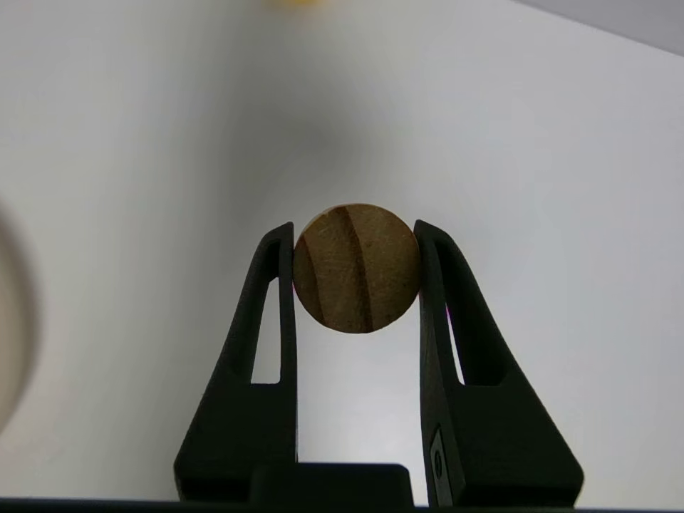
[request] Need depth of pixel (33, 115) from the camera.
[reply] 30.6 cm
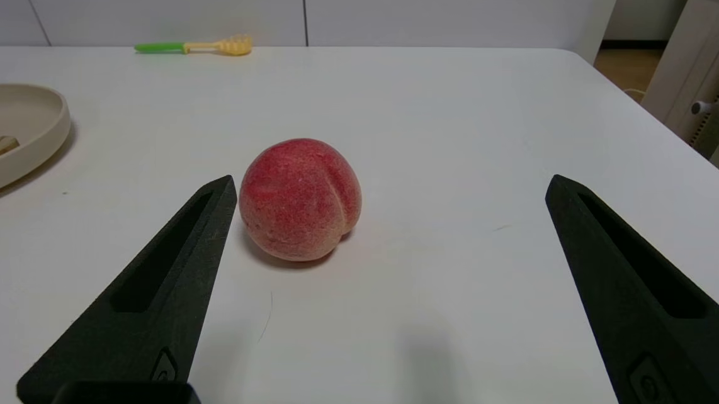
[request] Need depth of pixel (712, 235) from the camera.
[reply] 29.3 cm
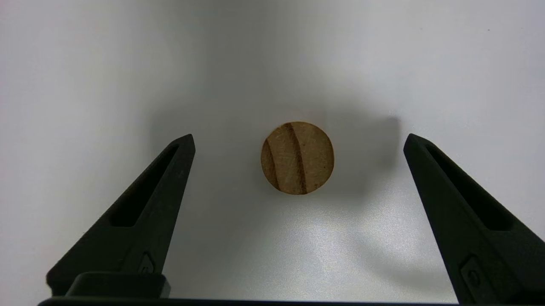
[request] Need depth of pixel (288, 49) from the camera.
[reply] 14.9 cm
